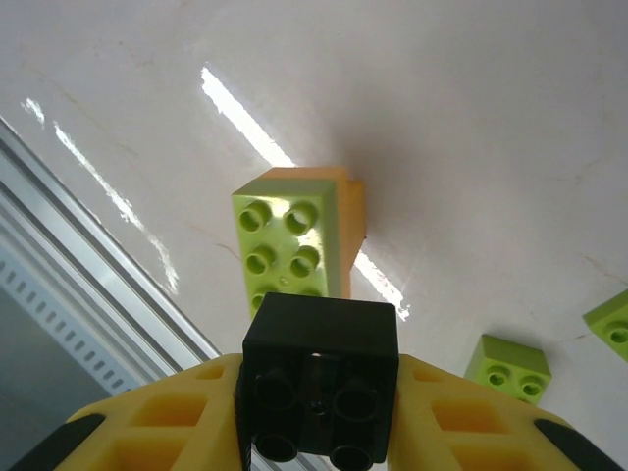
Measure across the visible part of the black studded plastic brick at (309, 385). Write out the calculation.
Real size ~ 3.1 cm
Edge pixels: (238, 379), (394, 393)
Size in pixels = sqrt((394 - 238)**2 + (393 - 379)**2) = 157 px
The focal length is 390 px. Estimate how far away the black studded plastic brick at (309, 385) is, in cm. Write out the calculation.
Distance from the camera = focal length * real size / size in pixels = 390 * 3.1 / 157 = 7.7 cm
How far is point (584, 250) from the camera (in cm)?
17.6
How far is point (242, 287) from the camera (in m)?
0.242
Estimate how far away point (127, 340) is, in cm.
29.8
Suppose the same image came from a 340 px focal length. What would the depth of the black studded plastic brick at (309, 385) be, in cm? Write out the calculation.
Distance from the camera = focal length * real size / size in pixels = 340 * 3.1 / 157 = 6.7 cm
